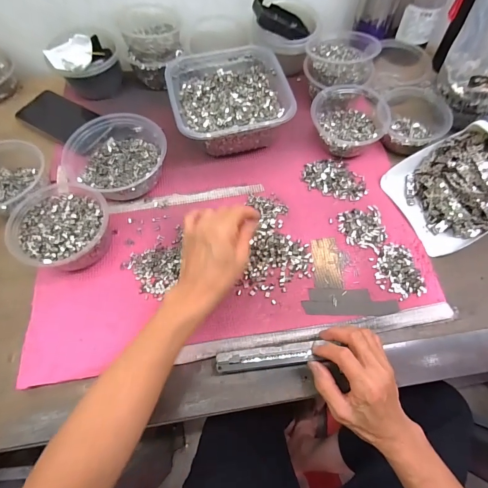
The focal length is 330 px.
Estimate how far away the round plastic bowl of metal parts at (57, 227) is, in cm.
42.5
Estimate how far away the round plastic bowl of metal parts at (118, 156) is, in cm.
47.6
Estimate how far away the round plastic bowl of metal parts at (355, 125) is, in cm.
51.7
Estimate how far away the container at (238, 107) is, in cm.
51.8
